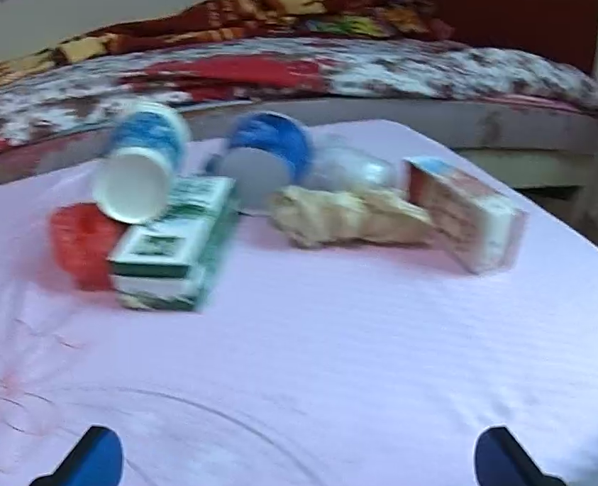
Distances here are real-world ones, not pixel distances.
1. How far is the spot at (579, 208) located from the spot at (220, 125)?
98.3 cm
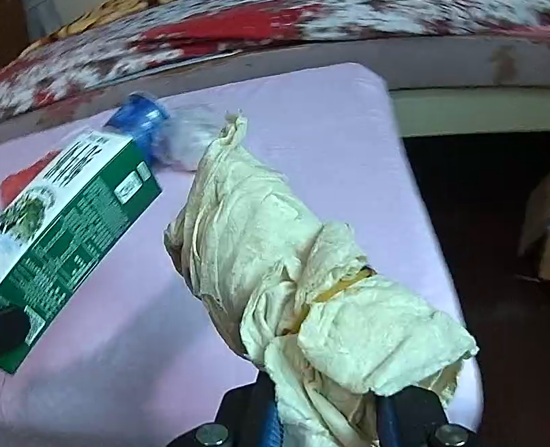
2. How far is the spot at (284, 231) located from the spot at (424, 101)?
67.7 cm
